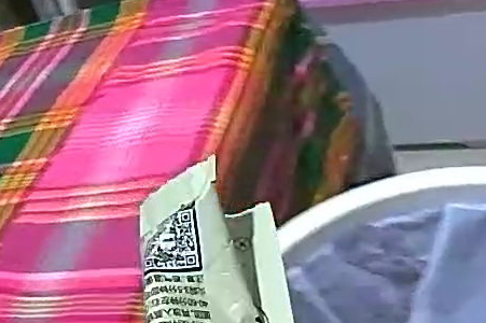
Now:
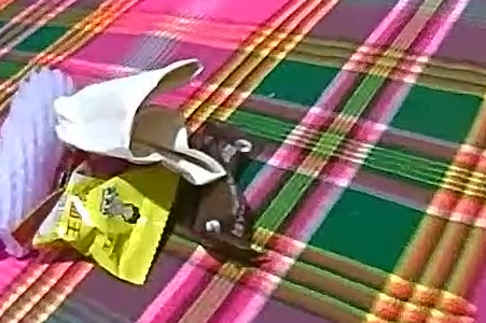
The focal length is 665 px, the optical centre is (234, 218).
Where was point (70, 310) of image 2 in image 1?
out of view
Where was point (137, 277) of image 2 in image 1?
out of view
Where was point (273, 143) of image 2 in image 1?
out of view
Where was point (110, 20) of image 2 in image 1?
out of view
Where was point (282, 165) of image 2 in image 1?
out of view
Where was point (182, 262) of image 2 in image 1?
out of view
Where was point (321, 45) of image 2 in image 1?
out of view
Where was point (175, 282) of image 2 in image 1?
out of view
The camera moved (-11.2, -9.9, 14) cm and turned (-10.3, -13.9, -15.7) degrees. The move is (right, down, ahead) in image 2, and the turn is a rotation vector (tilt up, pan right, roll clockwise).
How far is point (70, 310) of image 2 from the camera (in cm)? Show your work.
Same point in image 1: out of view, so can't triangulate
Estimated depth ≈ 25.4 cm
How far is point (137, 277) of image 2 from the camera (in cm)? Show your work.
Same point in image 1: out of view, so can't triangulate
Estimated depth ≈ 25.7 cm
